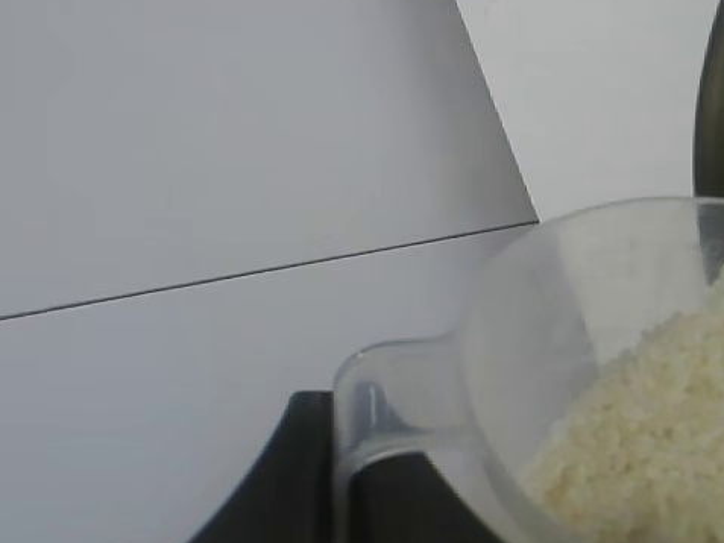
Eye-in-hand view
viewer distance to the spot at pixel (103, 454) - 0.431 m
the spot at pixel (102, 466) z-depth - 0.428 m
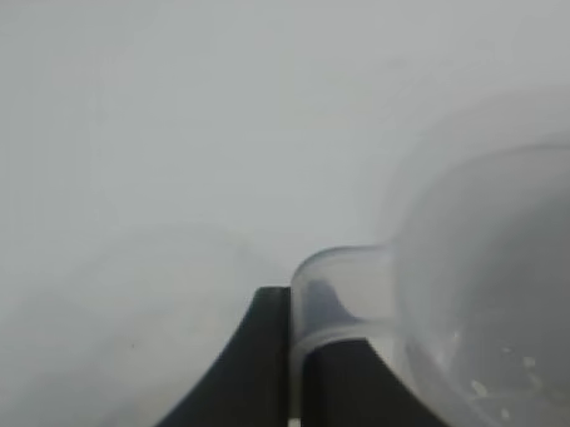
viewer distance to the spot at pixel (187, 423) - 0.077 m
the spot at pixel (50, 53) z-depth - 0.323 m
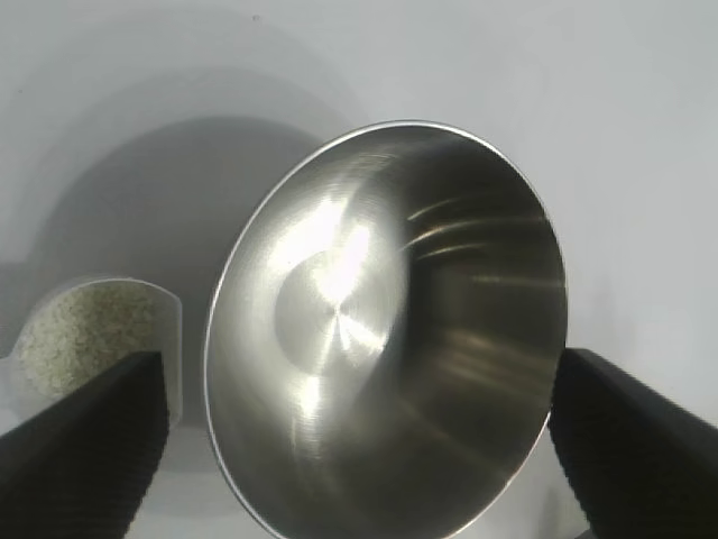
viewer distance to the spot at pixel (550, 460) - 0.422 m
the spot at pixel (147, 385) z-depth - 0.113 m
